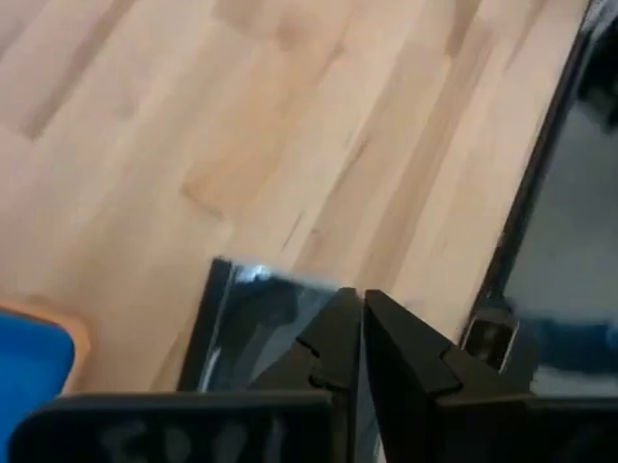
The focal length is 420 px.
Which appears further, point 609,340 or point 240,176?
point 609,340

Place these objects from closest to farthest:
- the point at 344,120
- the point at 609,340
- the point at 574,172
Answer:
the point at 344,120, the point at 609,340, the point at 574,172

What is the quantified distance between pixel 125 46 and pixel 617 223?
1.694 meters

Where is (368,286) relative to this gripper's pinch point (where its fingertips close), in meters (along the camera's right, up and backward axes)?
(0.029, -0.020, -0.191)

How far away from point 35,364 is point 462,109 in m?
0.336

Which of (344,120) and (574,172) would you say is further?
(574,172)

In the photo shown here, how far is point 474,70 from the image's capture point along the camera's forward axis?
343 mm

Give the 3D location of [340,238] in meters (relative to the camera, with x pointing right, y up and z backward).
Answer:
(0.023, -0.005, -0.299)

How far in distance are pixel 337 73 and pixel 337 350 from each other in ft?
0.920

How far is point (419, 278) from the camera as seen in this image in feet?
1.017

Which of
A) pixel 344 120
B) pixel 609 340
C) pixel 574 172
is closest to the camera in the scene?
pixel 344 120

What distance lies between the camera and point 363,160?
310mm

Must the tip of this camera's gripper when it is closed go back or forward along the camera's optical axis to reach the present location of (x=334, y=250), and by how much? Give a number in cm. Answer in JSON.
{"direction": "forward", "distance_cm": 18.8}

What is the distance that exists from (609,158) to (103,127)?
5.649ft

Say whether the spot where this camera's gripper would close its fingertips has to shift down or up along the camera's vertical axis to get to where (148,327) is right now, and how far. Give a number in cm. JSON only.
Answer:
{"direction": "down", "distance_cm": 4.0}

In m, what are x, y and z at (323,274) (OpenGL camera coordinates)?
(0.011, -0.030, -0.293)

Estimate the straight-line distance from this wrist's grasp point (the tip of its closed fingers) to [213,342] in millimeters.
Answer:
185

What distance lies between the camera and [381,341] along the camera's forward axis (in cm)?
8.3

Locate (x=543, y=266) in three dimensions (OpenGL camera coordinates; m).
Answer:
(0.782, -0.118, -1.348)

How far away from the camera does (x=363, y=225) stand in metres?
0.305

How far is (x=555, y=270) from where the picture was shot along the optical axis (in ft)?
4.451

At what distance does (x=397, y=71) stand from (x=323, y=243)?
15.0cm

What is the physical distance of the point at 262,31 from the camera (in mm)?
303

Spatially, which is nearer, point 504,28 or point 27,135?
point 27,135

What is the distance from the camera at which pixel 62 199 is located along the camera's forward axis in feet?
0.856

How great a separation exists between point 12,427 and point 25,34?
231 millimetres

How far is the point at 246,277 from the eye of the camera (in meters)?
0.279
